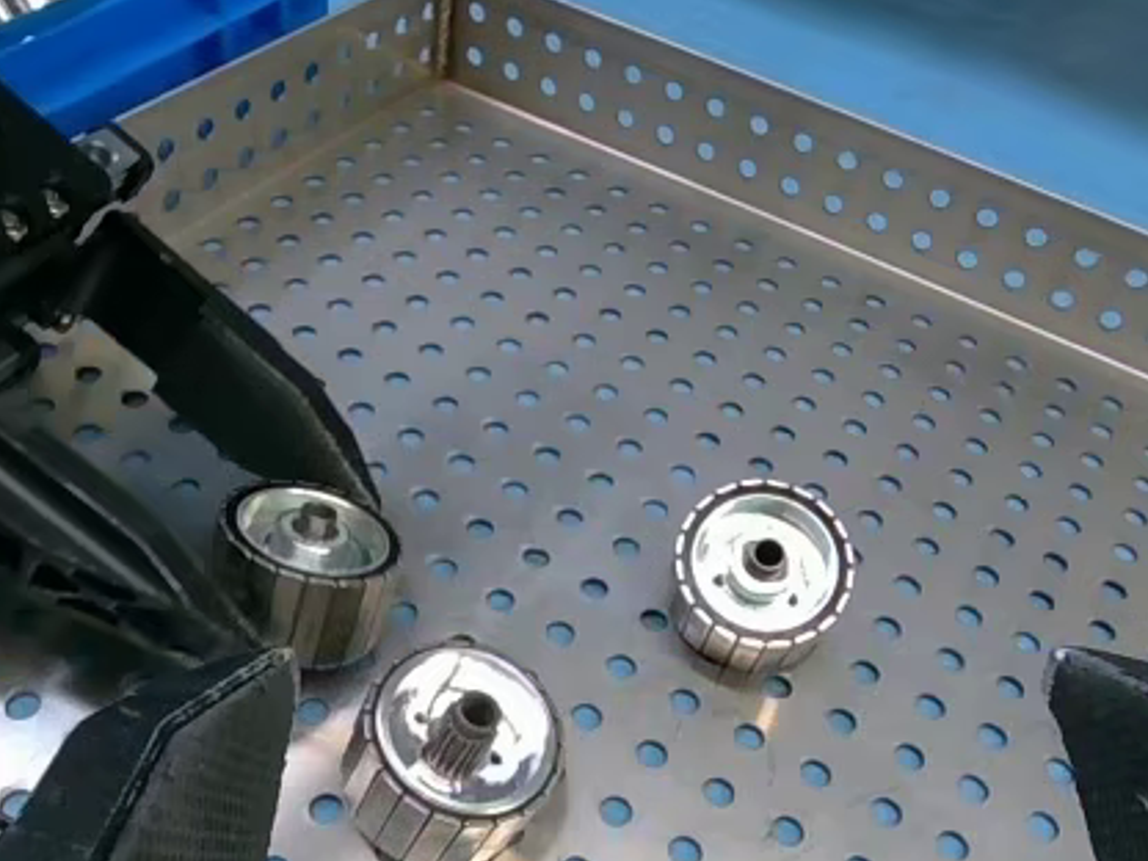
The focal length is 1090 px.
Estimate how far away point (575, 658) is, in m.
0.229
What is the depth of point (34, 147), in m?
0.178
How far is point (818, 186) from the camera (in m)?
0.335
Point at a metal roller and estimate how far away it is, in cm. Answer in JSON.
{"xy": [302, 553], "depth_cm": 20.1}
